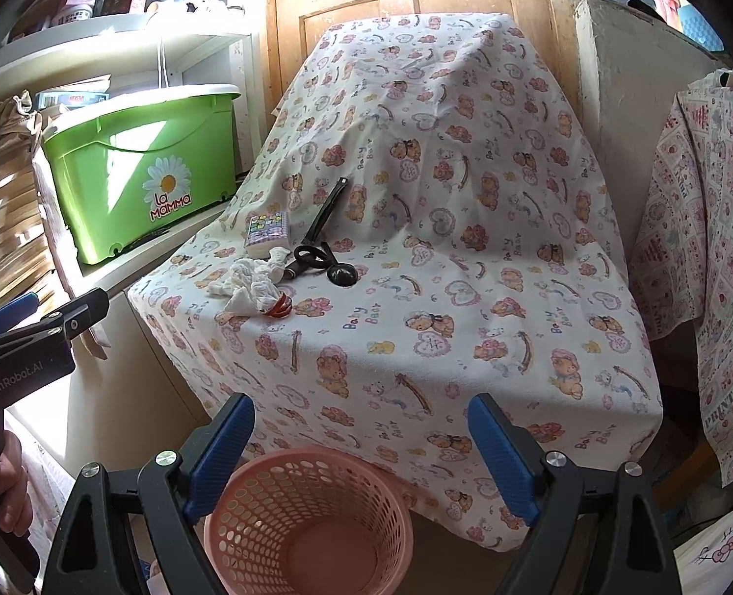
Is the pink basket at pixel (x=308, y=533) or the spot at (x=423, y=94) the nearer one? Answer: The spot at (x=423, y=94)
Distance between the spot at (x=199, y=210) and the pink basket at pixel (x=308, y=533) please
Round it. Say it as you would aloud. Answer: Sixty-nine centimetres
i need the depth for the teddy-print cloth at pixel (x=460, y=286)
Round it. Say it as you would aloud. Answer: Twenty-six centimetres
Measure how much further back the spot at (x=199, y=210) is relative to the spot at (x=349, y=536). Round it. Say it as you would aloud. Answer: Seventeen centimetres
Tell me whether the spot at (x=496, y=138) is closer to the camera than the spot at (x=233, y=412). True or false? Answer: False
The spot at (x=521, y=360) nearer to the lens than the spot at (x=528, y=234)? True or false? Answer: True
